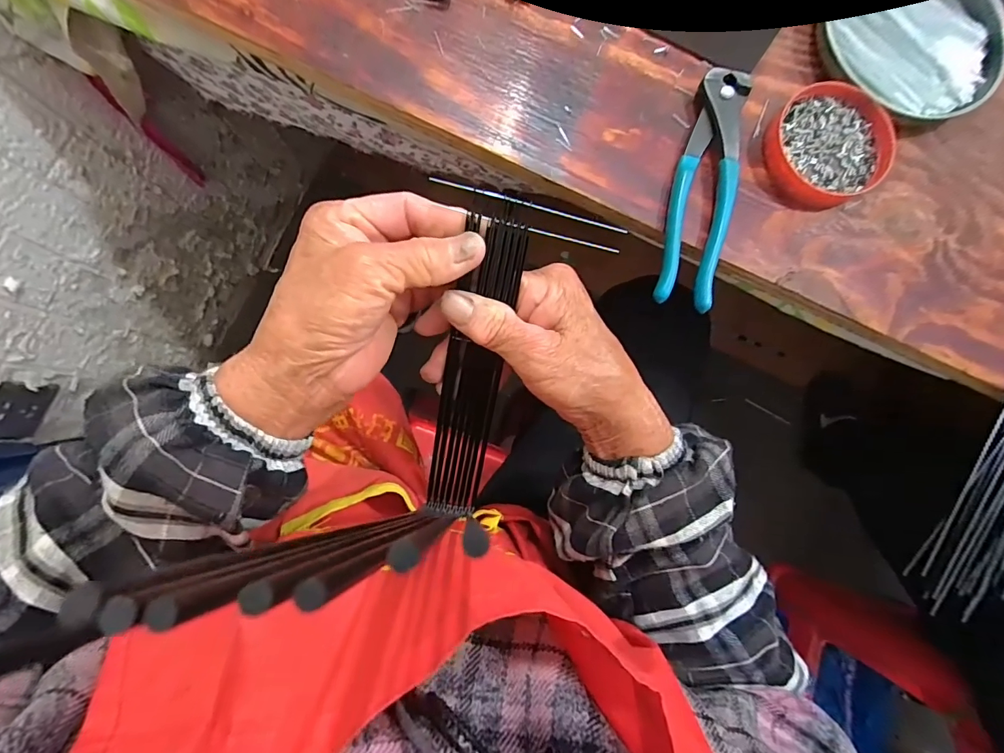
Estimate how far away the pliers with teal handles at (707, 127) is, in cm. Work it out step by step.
Opposite edges: (717, 67), (664, 302)
True span ≈ 16.3 cm
Apparent span = √((717 - 664)² + (302 - 67)²) = 241 px
Focal length ≈ 450 px
Depth = focal length × true span / apparent span = 450 × 16.3 / 241 = 30.4 cm
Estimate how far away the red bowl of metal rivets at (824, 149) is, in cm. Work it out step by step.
Opposite edges: (762, 145), (896, 145)
True span ≈ 9.3 cm
Apparent span = 896 - 762 = 134 px
Depth = focal length × true span / apparent span = 450 × 9.3 / 134 = 31.2 cm
